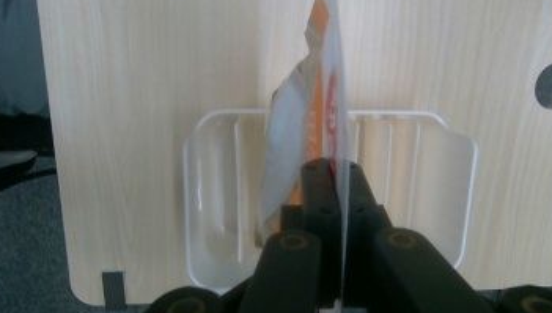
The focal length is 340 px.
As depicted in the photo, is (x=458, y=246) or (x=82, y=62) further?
(x=82, y=62)

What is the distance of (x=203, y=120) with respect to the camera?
283mm

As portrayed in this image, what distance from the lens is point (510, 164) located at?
0.37m

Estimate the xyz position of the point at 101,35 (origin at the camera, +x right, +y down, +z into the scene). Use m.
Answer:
(-0.156, -0.108, 0.317)

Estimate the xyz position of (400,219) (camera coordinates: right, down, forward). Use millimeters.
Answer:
(125, 63, 336)

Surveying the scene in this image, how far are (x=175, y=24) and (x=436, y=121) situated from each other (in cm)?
25.3

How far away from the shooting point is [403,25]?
0.33 m

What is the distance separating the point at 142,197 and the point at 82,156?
0.07 meters

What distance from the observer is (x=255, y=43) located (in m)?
0.33

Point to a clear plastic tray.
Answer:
(208, 203)

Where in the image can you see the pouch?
(310, 123)

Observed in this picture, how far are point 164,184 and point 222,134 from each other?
0.256 feet

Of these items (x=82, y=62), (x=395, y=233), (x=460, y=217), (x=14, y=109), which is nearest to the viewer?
(x=395, y=233)

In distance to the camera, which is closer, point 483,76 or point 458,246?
point 458,246

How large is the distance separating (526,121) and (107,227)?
0.46m

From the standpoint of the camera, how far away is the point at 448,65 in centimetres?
34.2

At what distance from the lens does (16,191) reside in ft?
3.07

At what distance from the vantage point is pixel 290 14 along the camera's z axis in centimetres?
32.2

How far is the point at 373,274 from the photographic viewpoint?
69 mm
